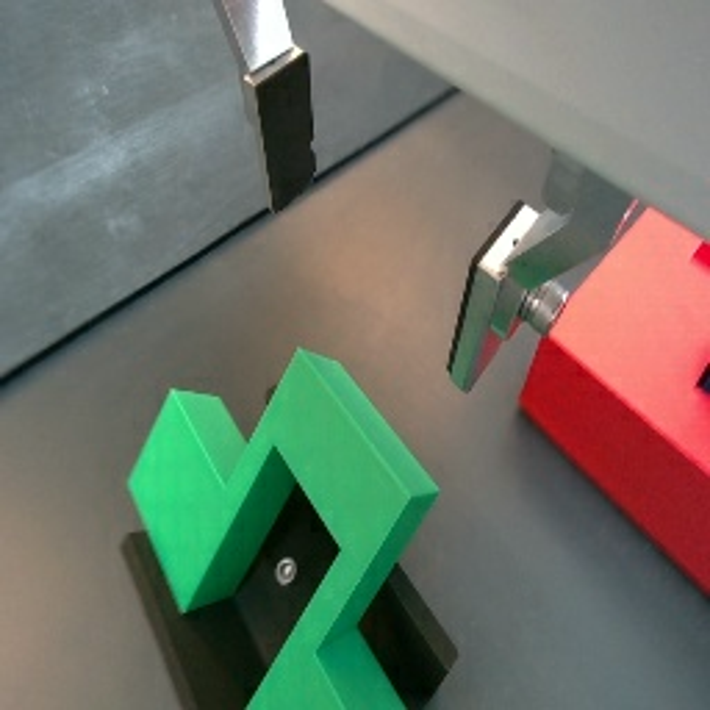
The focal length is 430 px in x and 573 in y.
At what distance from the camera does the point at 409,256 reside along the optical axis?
33.0 centimetres

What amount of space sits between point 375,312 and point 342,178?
12.2 centimetres

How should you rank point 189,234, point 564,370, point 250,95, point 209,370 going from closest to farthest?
point 250,95, point 564,370, point 209,370, point 189,234

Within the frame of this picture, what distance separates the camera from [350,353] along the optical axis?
0.938ft

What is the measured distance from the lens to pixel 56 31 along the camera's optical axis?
0.291 m

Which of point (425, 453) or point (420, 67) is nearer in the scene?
point (425, 453)

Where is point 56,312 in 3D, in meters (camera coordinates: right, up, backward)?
(-0.194, 0.021, -0.286)

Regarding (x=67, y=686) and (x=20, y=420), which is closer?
(x=67, y=686)

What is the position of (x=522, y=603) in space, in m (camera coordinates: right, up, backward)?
(0.086, -0.091, -0.210)

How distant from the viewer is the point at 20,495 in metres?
0.242

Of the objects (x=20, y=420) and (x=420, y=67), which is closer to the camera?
(x=20, y=420)

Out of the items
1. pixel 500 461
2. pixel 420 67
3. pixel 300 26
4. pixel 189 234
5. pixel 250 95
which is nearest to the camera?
pixel 250 95

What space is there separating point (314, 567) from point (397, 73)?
0.350 meters

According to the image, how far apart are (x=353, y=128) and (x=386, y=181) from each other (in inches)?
2.00

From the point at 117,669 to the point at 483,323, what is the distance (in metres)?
0.202

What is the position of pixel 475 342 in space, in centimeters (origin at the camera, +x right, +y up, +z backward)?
(3.8, 0.3, -12.9)

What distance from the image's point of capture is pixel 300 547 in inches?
8.57

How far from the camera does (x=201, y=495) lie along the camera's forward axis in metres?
0.184

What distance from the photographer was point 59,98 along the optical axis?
29.1cm

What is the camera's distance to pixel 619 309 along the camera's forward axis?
0.228 m

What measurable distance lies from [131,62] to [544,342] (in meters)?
0.313

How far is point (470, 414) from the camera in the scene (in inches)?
10.30

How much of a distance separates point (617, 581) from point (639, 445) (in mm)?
54
